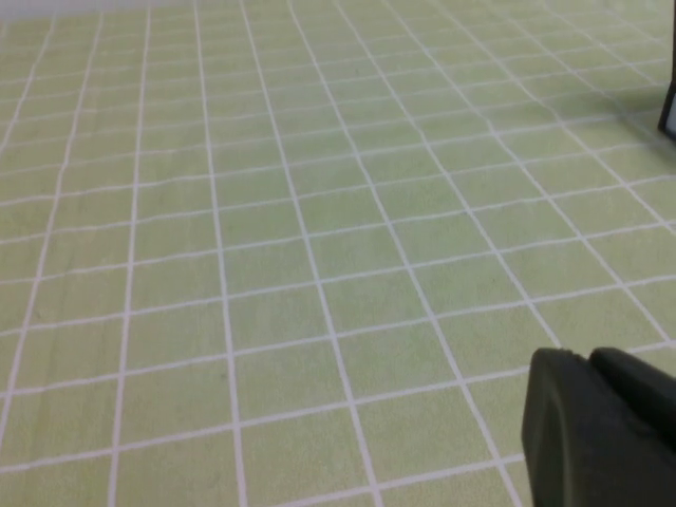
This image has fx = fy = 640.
Compute the depth of the point at (183, 486) in camera coordinates.
A) 10 in
B) 20 in
=> A
Estimate depth: the point at (208, 320).
A) 57 in
B) 6 in
C) 27 in
D) 13 in
=> D
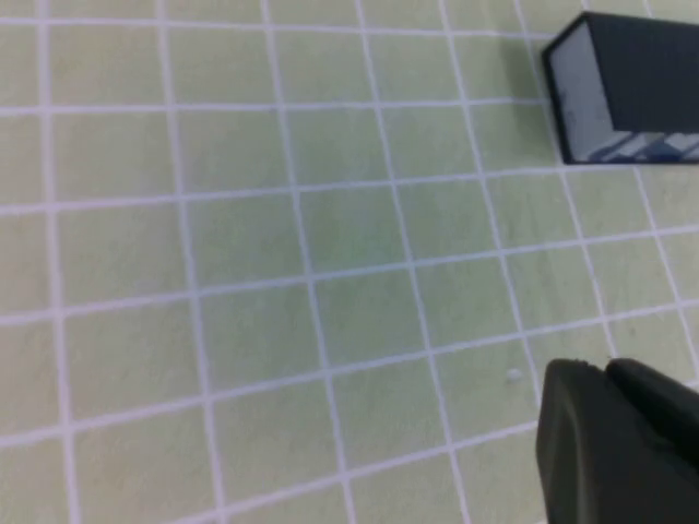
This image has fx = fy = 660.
Compute the depth of the point at (449, 110) in camera coordinates.
A) 20 in
B) 13 in
=> B
Estimate depth: the point at (630, 219).
A) 14 in
B) 26 in
=> A
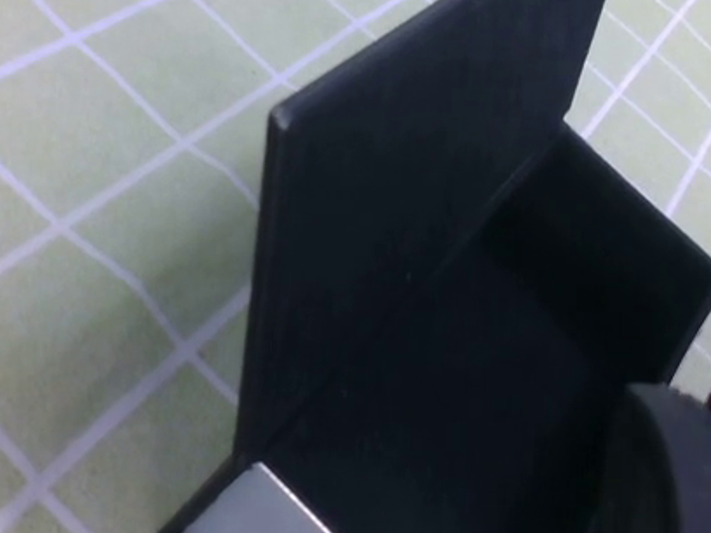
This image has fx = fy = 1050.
Compute the depth of the point at (147, 21) in camera coordinates.
A) 11 in
B) 6 in
=> A
Estimate depth: the point at (602, 295).
A) 11 in
B) 31 in
C) 22 in
D) 15 in
=> A
